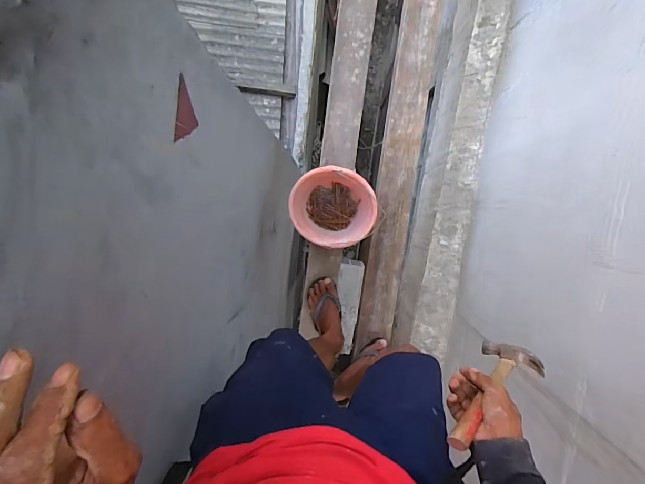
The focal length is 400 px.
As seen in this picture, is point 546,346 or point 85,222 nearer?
point 85,222

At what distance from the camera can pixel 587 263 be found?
782 millimetres

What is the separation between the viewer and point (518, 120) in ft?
3.778

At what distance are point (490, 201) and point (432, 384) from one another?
0.742 meters

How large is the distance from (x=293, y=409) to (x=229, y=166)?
18.61 inches

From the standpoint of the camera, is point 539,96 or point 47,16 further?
point 539,96

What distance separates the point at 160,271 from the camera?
1.707 feet

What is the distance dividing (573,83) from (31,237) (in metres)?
1.074

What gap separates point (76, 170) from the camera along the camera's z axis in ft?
1.089

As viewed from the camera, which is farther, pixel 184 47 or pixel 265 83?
pixel 265 83

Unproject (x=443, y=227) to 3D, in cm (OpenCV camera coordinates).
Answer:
(45.2, -5.4, 148.9)

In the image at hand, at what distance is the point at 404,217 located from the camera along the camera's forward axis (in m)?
1.268

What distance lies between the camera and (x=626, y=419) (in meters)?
0.640

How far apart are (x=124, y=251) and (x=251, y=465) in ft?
0.945

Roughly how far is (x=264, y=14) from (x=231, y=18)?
198 millimetres

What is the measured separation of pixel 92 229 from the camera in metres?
0.359

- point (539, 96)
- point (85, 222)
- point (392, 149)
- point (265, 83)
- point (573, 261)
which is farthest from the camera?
point (265, 83)

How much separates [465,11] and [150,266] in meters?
1.639

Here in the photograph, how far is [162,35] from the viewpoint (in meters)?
0.446

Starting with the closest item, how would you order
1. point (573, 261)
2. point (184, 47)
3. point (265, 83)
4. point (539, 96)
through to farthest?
point (184, 47) → point (573, 261) → point (539, 96) → point (265, 83)

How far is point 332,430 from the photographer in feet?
1.775

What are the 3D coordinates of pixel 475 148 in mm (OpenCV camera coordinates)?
(541, -333, 1414)

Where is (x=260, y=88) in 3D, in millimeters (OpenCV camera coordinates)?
(-370, -912, 2367)
